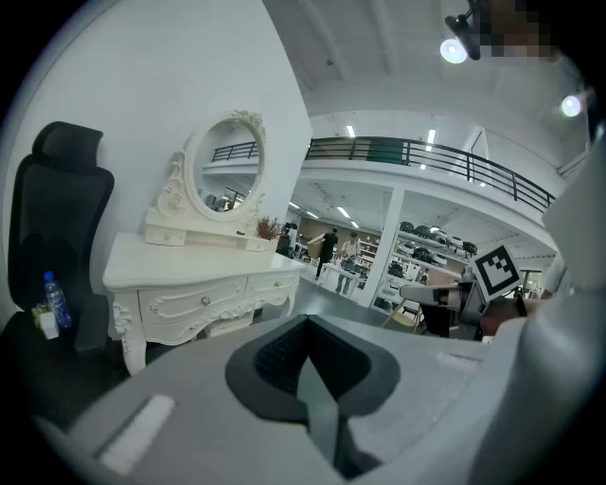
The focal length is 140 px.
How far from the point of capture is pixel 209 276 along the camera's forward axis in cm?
40.7

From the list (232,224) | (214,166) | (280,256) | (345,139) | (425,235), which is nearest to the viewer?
(214,166)

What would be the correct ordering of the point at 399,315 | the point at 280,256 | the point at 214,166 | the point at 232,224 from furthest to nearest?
the point at 399,315 → the point at 280,256 → the point at 232,224 → the point at 214,166

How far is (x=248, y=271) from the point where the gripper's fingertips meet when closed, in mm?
528

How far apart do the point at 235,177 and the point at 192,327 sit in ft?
2.738

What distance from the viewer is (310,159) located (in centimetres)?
346.2

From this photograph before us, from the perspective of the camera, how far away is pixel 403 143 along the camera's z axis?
2.391m

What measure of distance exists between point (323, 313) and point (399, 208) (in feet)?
7.265

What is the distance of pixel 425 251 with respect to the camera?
2118 millimetres

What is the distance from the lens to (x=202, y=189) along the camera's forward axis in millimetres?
656

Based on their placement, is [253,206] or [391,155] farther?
[391,155]

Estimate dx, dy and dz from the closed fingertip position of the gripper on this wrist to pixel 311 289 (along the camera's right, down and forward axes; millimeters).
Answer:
(143, 880, 2661)

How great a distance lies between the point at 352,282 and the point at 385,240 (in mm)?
1123

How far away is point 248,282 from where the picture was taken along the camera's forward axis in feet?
1.930

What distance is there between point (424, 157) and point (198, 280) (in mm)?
3787

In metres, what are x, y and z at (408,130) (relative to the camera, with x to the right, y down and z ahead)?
(2.960, -3.208, 2.890)

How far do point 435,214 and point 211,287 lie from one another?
4.077 metres

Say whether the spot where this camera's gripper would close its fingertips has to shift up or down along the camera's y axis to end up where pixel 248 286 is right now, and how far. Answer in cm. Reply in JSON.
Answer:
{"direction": "down", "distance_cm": 14.1}

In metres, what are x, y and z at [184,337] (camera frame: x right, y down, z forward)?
(-0.399, 0.315, 0.337)

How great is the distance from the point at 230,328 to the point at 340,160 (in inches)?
136.39

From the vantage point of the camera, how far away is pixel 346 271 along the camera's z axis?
2.964 meters

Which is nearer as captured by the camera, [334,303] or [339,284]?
[334,303]

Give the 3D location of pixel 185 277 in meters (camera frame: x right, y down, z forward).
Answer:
(-0.343, 0.099, 0.336)

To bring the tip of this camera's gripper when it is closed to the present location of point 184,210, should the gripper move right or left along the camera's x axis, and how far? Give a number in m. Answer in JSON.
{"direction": "left", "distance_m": 0.606}

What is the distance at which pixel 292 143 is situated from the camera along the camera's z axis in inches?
43.16

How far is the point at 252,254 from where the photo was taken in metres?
0.852

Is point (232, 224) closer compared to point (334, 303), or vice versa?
point (232, 224)
